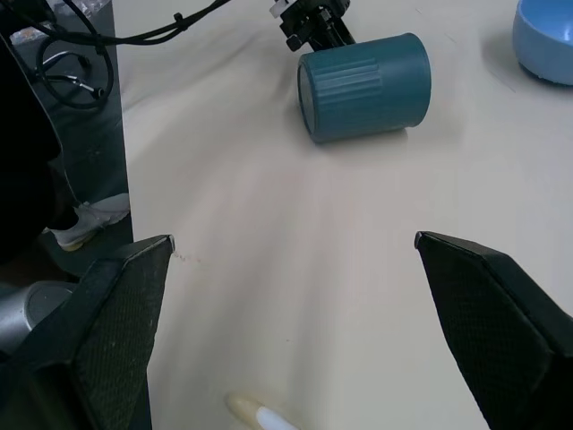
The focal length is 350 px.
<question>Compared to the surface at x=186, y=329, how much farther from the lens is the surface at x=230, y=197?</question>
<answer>Depth difference is 60mm.</answer>
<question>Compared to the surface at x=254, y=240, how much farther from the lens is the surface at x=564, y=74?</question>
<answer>Roughly 44mm.</answer>
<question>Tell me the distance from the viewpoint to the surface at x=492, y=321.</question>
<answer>About 68mm from the camera.</answer>
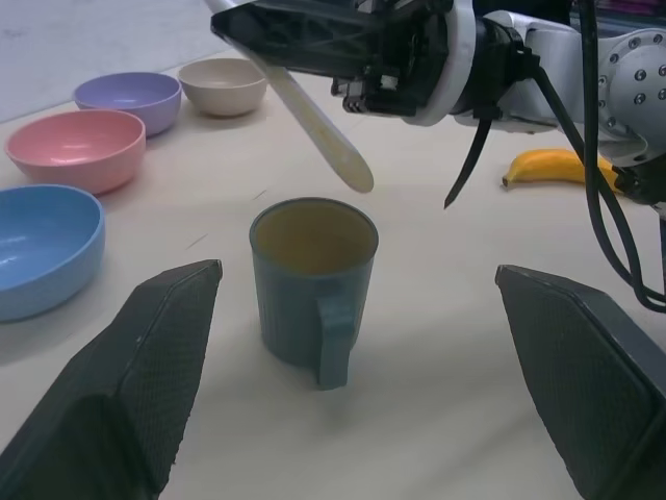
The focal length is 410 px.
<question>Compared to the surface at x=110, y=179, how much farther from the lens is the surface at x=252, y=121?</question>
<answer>Depth difference is 155mm.</answer>
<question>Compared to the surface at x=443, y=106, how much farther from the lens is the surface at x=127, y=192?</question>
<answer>Roughly 225mm.</answer>
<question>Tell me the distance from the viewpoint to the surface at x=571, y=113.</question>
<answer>About 222mm from the camera.</answer>
